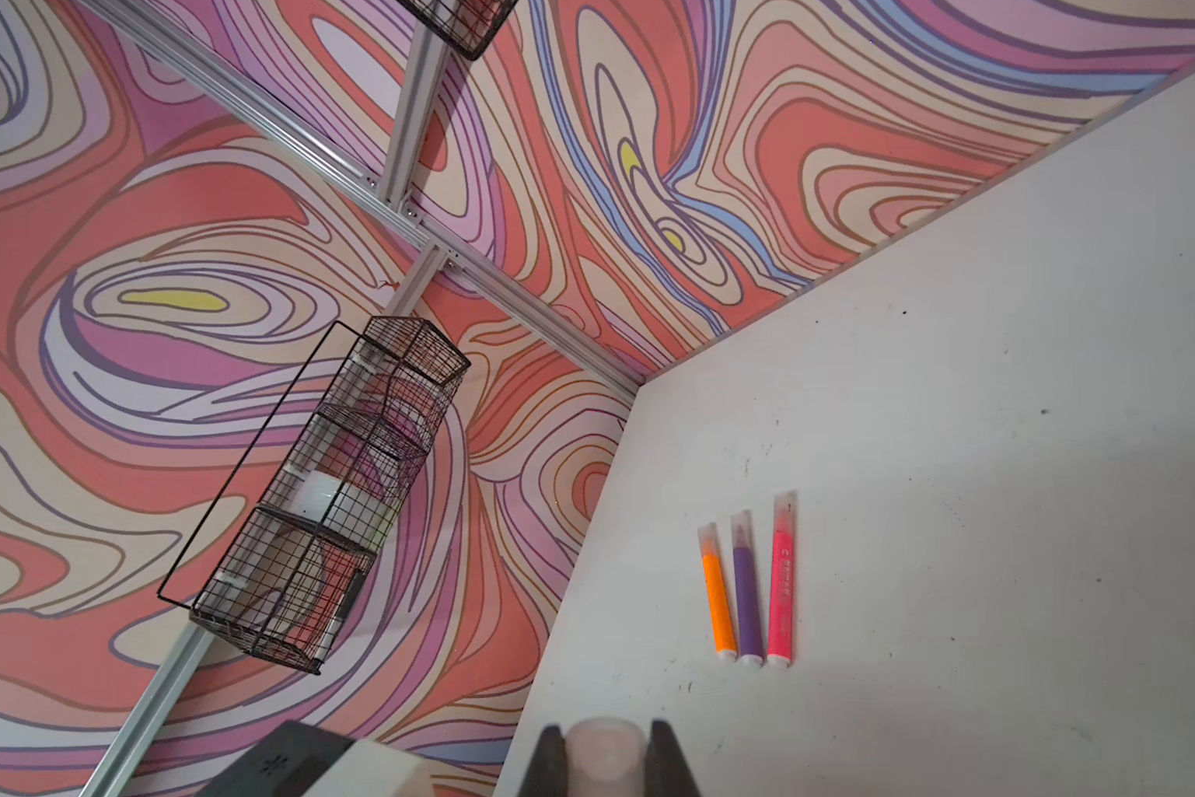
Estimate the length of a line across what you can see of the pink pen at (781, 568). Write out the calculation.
Actual size ≈ 13.5 cm
Opposite edges: (779, 667), (783, 493)
Size in pixels = sqrt((783 - 779)^2 + (667 - 493)^2) = 174 px
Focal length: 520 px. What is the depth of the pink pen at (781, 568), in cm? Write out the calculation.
Distance = focal length * actual size / size in pixels = 520 * 13.5 / 174 = 40.3 cm
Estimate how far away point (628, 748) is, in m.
0.087
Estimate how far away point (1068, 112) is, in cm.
40.0
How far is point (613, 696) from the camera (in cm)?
52.1
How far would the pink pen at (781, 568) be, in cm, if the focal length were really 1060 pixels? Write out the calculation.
Distance = focal length * actual size / size in pixels = 1060 * 13.5 / 174 = 82.2 cm
